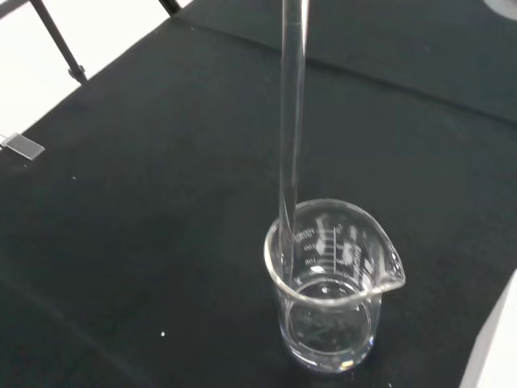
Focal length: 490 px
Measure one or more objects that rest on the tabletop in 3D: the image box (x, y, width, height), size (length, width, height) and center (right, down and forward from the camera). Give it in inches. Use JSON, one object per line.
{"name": "clear glass beaker", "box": [264, 200, 142, 173], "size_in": [2.7, 2.6, 3.8], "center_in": [1.7, 2.4, 12.1]}

